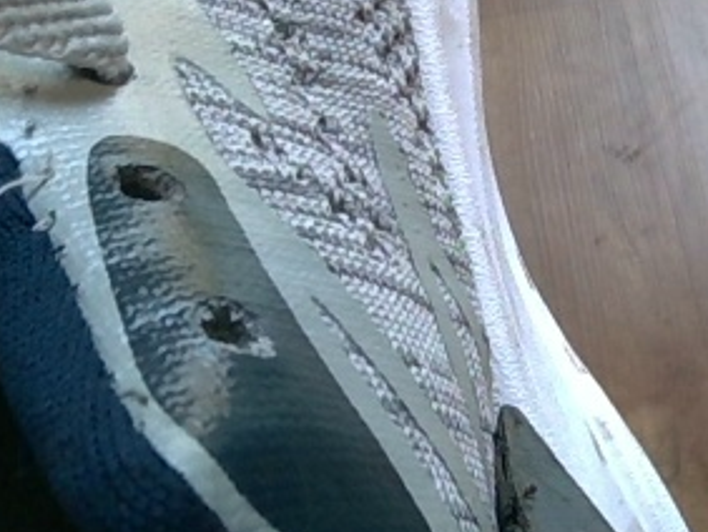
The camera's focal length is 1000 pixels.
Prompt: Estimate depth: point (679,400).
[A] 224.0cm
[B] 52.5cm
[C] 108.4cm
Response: [B]

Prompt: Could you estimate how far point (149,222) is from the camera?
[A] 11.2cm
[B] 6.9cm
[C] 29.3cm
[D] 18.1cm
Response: [B]

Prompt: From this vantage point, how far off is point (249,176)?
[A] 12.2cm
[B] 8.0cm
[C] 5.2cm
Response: [B]

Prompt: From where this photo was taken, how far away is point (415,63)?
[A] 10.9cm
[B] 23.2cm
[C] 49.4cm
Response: [A]

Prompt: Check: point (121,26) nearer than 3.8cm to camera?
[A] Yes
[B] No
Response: [B]

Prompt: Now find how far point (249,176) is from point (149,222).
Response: 1.3cm.

